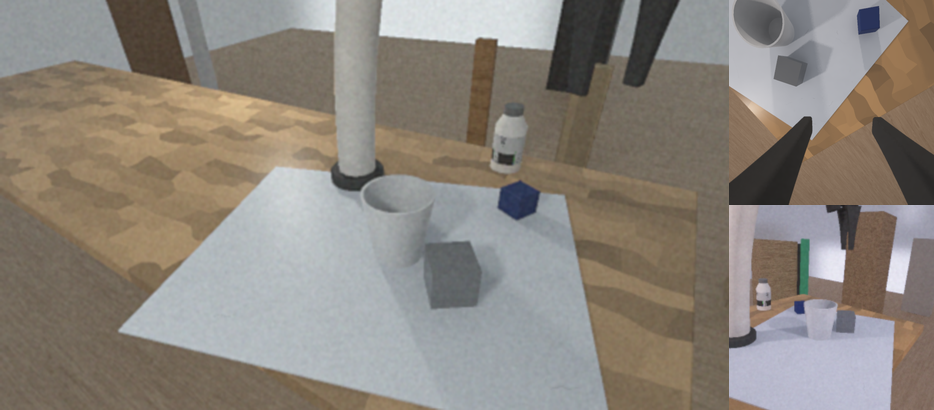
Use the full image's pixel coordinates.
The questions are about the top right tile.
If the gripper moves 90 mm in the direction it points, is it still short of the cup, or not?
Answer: yes
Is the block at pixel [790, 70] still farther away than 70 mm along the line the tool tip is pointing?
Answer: yes
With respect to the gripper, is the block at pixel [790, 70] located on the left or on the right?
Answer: left
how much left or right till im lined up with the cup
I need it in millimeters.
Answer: 161 mm left
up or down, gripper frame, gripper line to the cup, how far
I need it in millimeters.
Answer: 141 mm up
